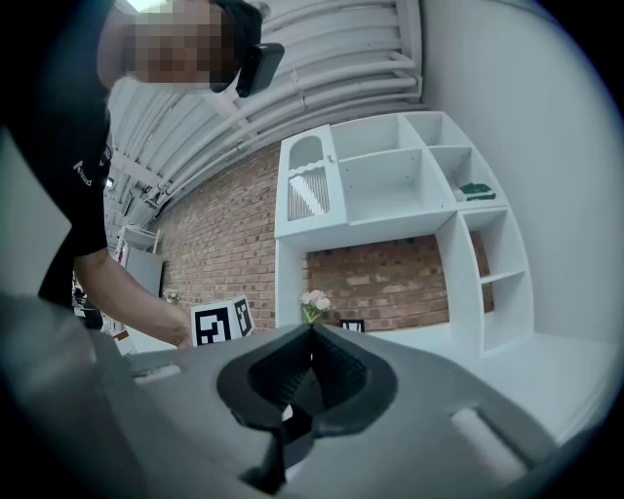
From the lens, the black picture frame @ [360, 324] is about 601 mm away.
